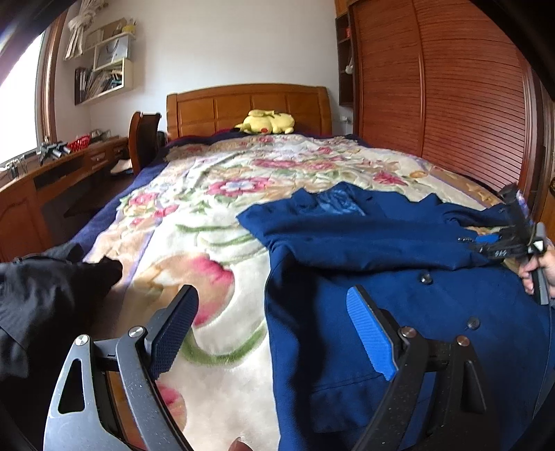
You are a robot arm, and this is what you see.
* **foreground pick, the surface at x=182, y=304 vs the surface at x=290, y=121:** the surface at x=182, y=304
* **the surface at x=256, y=49 depth estimate:** 1.37 m
* **the surface at x=182, y=304–the surface at x=121, y=333 distance:** 0.19 m
* **depth gap the surface at x=314, y=142 vs the surface at x=142, y=323:** 1.18 m
* **estimated 3D distance, the surface at x=256, y=49 to the surface at x=284, y=68:** 0.32 m
